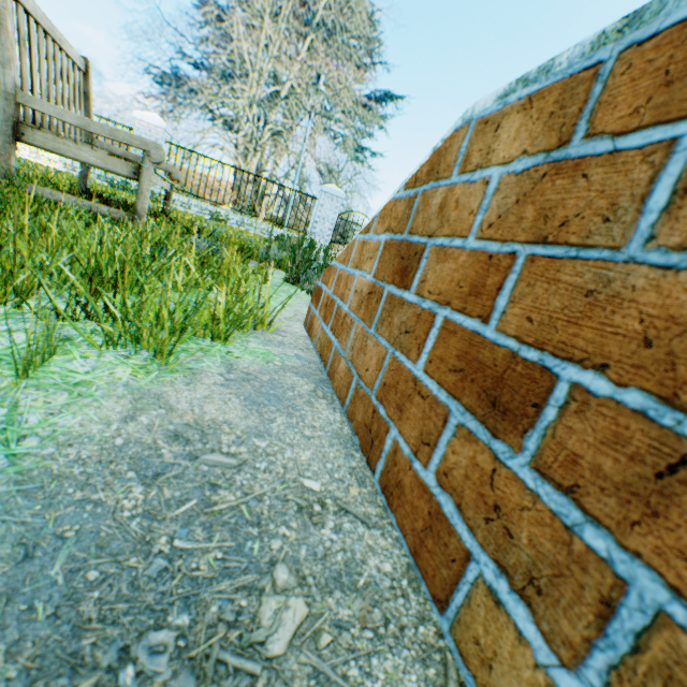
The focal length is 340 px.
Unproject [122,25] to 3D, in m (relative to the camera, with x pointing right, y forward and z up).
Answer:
(-28.62, 44.56, 41.29)

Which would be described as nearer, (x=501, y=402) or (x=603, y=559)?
(x=603, y=559)

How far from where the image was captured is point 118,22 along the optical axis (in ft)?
145

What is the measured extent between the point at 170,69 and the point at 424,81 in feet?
127

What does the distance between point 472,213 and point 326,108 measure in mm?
68604

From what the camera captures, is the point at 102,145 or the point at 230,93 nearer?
the point at 102,145

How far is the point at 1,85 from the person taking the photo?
2.14 m

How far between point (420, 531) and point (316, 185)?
68.9 meters

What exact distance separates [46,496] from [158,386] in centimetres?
35

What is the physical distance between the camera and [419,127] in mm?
59312

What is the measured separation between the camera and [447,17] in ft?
166

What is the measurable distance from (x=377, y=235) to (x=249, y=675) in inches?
37.0

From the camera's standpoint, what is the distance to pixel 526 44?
168 ft

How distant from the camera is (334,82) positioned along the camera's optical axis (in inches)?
2174

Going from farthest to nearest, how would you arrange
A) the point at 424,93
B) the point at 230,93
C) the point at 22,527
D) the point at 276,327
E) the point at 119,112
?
the point at 424,93 → the point at 230,93 → the point at 119,112 → the point at 276,327 → the point at 22,527

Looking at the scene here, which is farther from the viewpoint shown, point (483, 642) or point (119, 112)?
point (119, 112)

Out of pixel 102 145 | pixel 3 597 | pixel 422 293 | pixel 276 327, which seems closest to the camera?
pixel 3 597

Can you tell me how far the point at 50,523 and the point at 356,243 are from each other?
103 cm

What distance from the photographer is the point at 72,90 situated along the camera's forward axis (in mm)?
3127

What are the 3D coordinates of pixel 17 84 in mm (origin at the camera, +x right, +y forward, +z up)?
(-2073, 2186, 1649)

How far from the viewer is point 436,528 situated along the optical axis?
0.48 metres

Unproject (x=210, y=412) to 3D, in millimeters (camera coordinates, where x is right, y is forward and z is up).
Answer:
(-289, 748, -151)

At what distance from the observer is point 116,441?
0.58m
